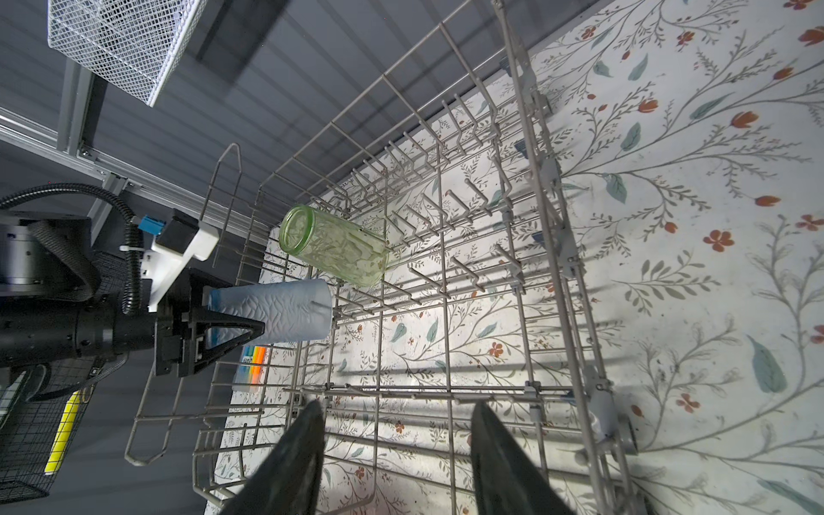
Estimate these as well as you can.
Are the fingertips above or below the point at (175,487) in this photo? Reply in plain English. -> The fingertips appear above the point at (175,487) in the photo.
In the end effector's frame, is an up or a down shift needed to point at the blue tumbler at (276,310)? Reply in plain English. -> To aim directly at the blue tumbler at (276,310), the end effector must shift, in its own frame, down.
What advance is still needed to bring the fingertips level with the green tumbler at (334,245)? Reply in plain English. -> Along where the gripper points, the separation between its tips and the green tumbler at (334,245) is 26.3 centimetres.
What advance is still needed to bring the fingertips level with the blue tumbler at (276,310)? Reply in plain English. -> Along where the gripper points, the separation between its tips and the blue tumbler at (276,310) is 23.2 centimetres.
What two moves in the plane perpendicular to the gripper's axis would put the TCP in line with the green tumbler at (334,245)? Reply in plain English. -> To center the green tumbler at (334,245) on the tool axis, the gripper moves 7.4 centimetres left and 6.9 centimetres down.
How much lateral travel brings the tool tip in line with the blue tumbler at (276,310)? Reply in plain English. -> The lateral offset of the blue tumbler at (276,310) from the gripper fingertips is 14.7 centimetres left.
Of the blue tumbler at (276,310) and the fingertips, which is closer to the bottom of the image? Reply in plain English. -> The fingertips are nearer the bottom of the image than the blue tumbler at (276,310).
